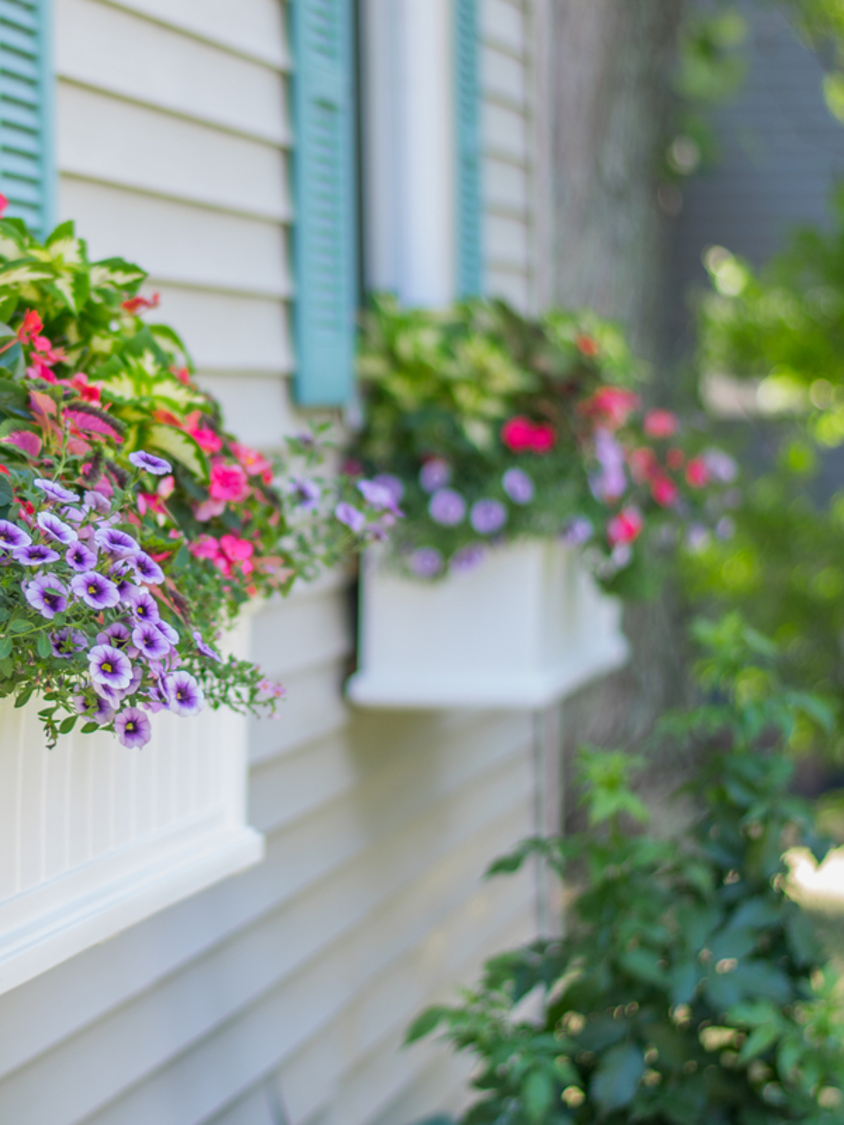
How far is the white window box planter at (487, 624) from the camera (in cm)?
417.2
